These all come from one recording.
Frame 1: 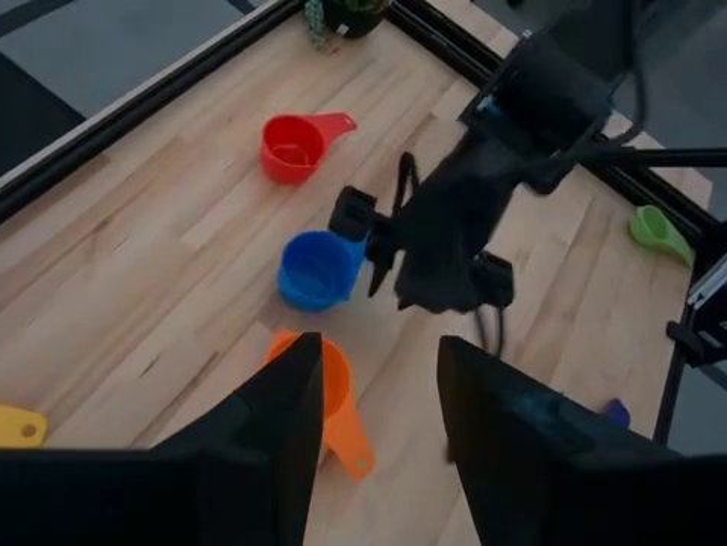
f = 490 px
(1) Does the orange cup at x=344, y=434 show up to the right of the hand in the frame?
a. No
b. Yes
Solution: a
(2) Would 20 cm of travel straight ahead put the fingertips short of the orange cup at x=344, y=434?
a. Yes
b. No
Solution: a
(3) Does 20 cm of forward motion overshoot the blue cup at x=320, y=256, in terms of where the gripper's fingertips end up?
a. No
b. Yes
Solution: a
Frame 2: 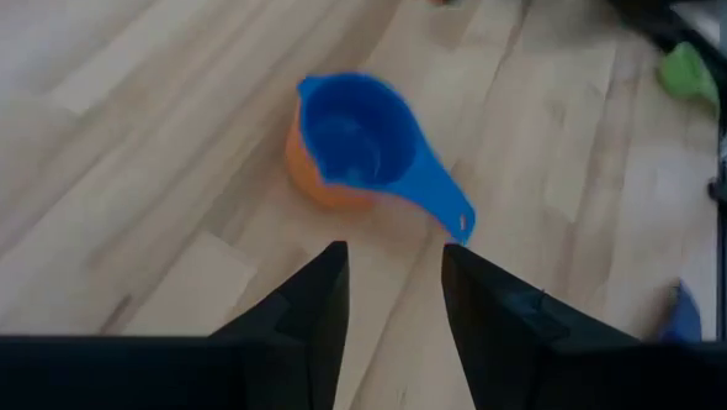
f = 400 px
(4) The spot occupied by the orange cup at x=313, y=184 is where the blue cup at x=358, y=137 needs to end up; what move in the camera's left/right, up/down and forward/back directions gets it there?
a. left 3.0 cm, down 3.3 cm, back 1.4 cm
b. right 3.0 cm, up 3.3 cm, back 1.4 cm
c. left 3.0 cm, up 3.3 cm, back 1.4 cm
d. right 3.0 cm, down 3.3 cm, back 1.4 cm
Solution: a
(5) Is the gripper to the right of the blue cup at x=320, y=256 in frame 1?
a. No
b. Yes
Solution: b
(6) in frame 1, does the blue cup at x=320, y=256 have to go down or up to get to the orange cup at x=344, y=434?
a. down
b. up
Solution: a
